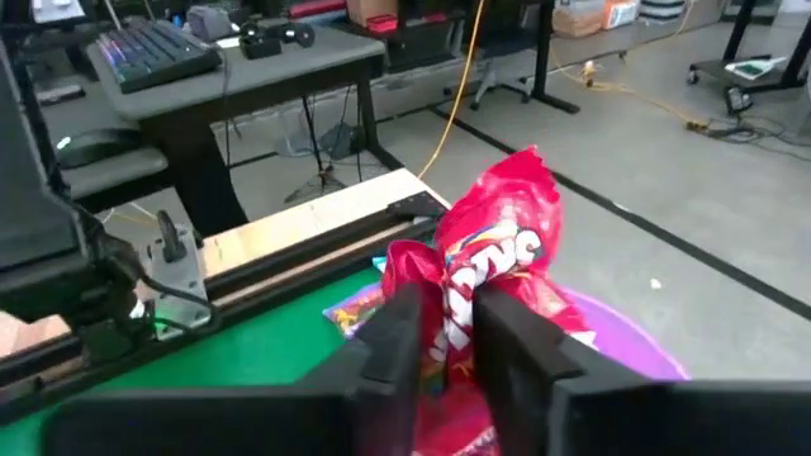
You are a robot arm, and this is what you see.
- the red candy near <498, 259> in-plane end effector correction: right: 0.4 inches / up: 0.6 inches
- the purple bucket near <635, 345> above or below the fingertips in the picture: below
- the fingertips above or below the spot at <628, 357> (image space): above
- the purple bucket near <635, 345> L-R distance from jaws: right: 4.4 inches
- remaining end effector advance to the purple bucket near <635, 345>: 3.7 inches
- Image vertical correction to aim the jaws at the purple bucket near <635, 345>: down
